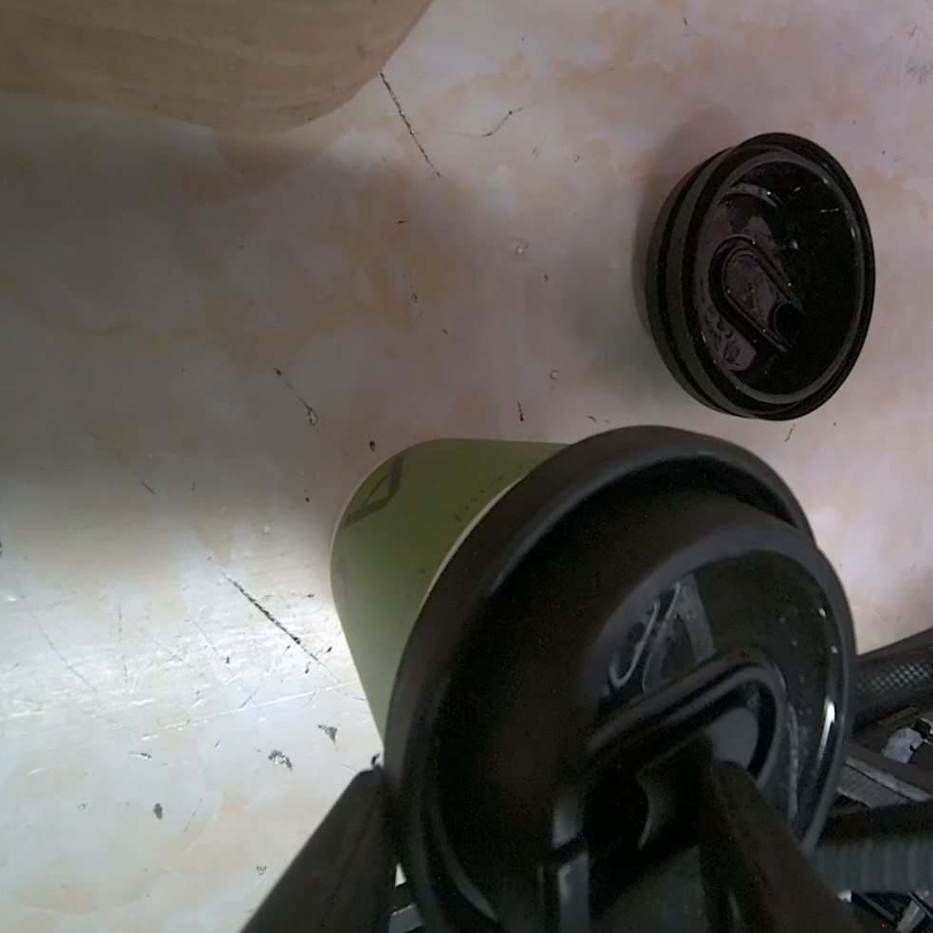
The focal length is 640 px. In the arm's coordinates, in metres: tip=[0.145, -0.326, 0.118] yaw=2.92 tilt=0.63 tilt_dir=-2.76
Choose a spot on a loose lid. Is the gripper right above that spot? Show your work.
Loose lid: at (765, 276)
Going straight down, the gripper lands at: (538, 809)
Offset right in the image ~ 0.155 m
Offset up in the image ~ 0.091 m
Image right, in the arm's axes = (cos(yaw), sin(yaw)) = (cos(2.92), sin(2.92)) = (-0.976, 0.220)
Image up, in the arm's axes = (-sin(yaw), cos(yaw)) = (-0.220, -0.976)
Move = offset right * image right + offset up * image up = 0.155 * (-0.976, 0.220) + 0.091 * (-0.220, -0.976) = (-0.171, -0.055) m
Goal = tip + move = (0.145, -0.326) + (-0.171, -0.055) = (-0.026, -0.381) m
Distance to move = sqrt((-0.171)**2 + (-0.055)**2) = 0.180 m
Lined up (within 0.02 m)? 0.180 >= 0.02, so no
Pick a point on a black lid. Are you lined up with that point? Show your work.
Black lid: at (604, 654)
Going straight down, the gripper lands at: (538, 809)
Offset right in the image ~ 0.002 m
Offset up in the image ~ 0.027 m
Image right, in the arm's axes = (cos(yaw), sin(yaw)) = (cos(2.92), sin(2.92)) = (-0.976, 0.220)
Image up, in the arm's axes = (-sin(yaw), cos(yaw)) = (-0.220, -0.976)
Move = offset right * image right + offset up * image up = 0.002 * (-0.976, 0.220) + 0.027 * (-0.220, -0.976) = (-0.008, -0.026) m
Goal = tip + move = (0.145, -0.326) + (-0.008, -0.026) = (0.137, -0.352) m
Distance to move = sqrt((-0.008)**2 + (-0.026)**2) = 0.027 m
Lined up (within 0.02 m)? 0.027 >= 0.02, so no
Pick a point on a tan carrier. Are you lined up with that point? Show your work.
Tan carrier: at (93, 1)
Going straight down, the gripper lands at: (538, 809)
Offset right in the image ~ -0.048 m
Offset up in the image ~ 0.104 m
Image right, in the arm's axes = (cos(yaw), sin(yaw)) = (cos(2.92), sin(2.92)) = (-0.976, 0.220)
Image up, in the arm's axes = (-sin(yaw), cos(yaw)) = (-0.220, -0.976)
Move = offset right * image right + offset up * image up = -0.048 * (-0.976, 0.220) + 0.104 * (-0.220, -0.976) = (0.024, -0.112) m
Goal = tip + move = (0.145, -0.326) + (0.024, -0.112) = (0.169, -0.438) m
Distance to move = sqrt(0.024**2 + (-0.112)**2) = 0.115 m
Lined up (within 0.02 m)? 0.115 >= 0.02, so no
